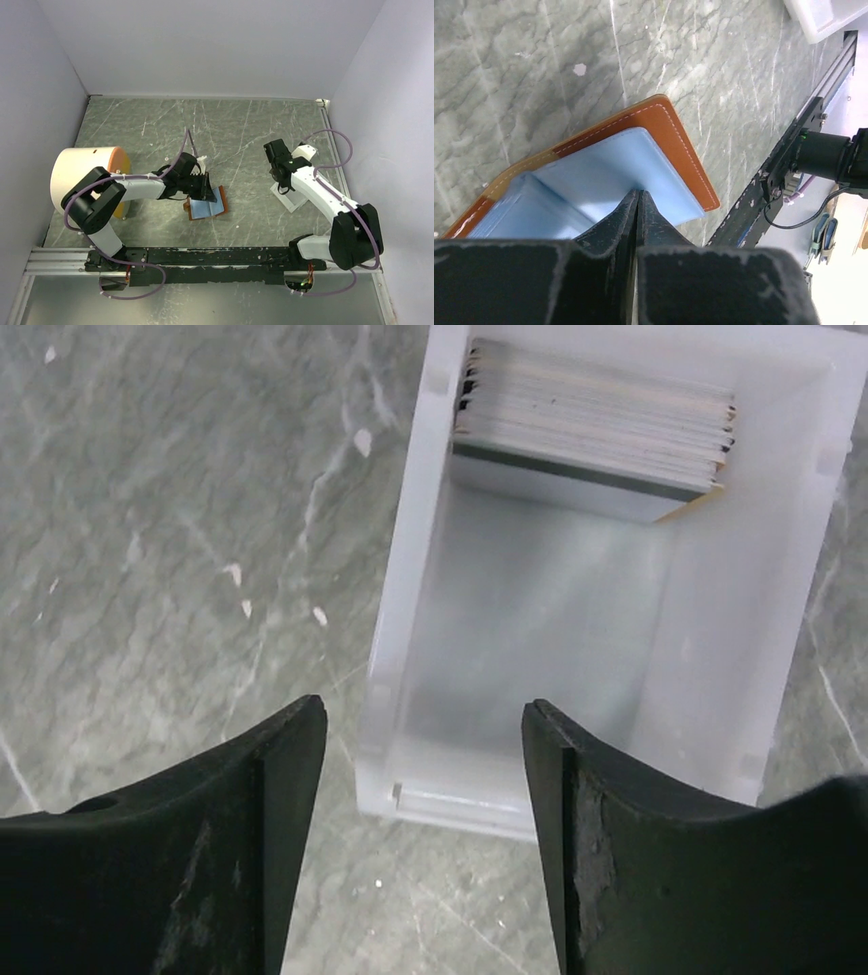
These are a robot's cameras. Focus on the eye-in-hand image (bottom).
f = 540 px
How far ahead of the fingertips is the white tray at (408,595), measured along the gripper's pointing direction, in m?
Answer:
0.032 m.
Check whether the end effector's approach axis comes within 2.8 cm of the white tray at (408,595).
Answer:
Yes.
